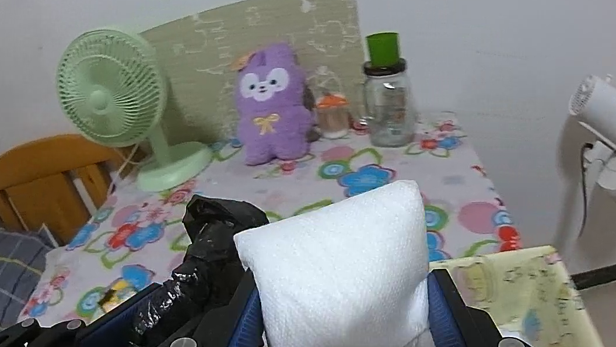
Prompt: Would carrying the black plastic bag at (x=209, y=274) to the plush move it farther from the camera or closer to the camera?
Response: farther

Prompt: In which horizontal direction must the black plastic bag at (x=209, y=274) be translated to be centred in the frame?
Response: right

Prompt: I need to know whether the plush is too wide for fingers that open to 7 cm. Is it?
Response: yes

